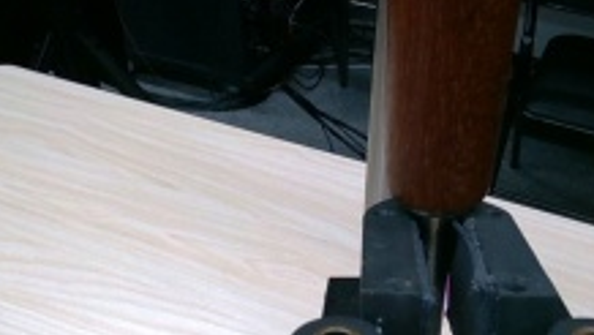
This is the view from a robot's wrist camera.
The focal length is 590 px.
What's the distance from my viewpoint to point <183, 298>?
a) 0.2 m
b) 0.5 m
b)
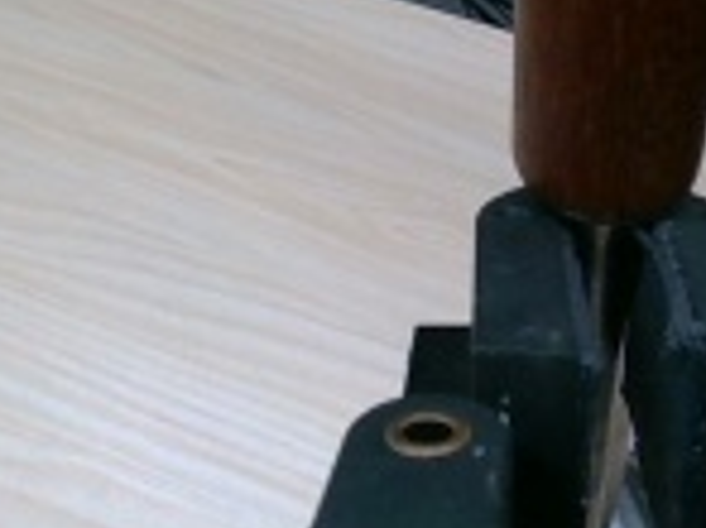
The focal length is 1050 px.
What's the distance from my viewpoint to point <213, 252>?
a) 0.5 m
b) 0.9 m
a)
